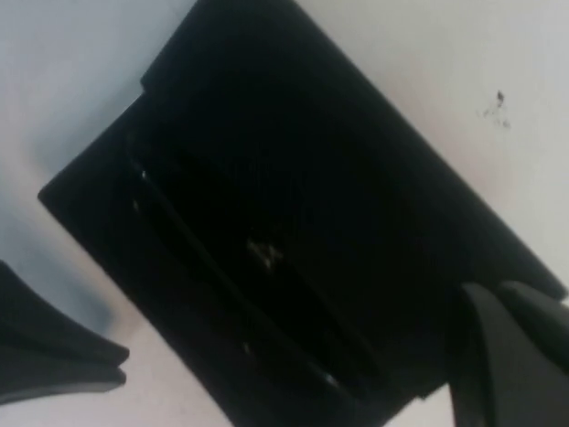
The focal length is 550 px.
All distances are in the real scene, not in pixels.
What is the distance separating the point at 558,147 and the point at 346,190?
10.5cm

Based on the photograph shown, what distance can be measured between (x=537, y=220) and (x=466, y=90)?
65 millimetres

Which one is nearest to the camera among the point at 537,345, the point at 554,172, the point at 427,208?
the point at 537,345

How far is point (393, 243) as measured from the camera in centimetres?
20.5

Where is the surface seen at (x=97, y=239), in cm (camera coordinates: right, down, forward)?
(-7.7, 1.1, 22.7)

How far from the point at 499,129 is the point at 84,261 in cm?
20.1

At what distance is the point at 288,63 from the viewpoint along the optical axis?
20.5 centimetres

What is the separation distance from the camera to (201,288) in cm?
22.3

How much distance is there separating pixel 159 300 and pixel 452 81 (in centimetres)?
16.1

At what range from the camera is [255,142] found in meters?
0.215

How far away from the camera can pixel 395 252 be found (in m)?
0.205

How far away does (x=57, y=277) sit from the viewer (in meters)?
0.266

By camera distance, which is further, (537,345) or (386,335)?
(386,335)

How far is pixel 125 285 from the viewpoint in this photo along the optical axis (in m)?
0.226

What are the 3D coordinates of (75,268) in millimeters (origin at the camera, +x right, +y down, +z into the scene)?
(-101, 27, 265)

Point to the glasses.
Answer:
[256, 261]

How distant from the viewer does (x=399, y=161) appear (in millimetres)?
201

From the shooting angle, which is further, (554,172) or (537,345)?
(554,172)
